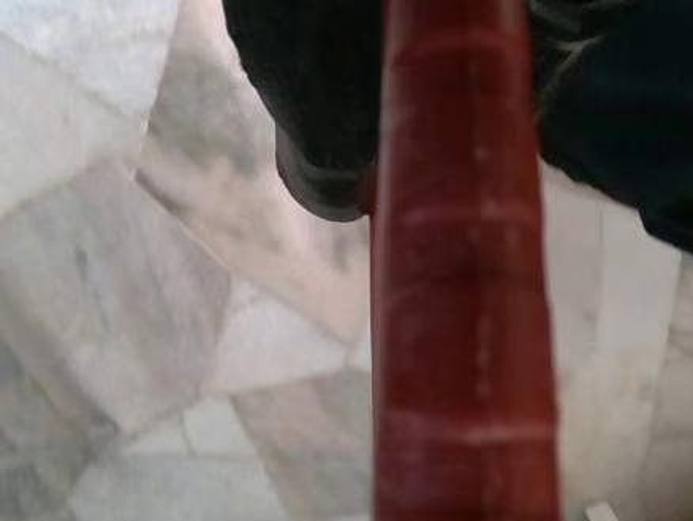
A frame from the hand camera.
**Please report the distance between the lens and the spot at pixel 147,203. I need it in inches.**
28.5 in

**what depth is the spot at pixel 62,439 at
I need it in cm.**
84.4 cm

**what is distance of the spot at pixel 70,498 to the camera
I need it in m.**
0.882 m

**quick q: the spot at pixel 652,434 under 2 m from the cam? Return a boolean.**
true

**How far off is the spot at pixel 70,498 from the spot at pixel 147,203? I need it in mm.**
447 mm

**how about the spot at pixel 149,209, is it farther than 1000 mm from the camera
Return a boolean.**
false

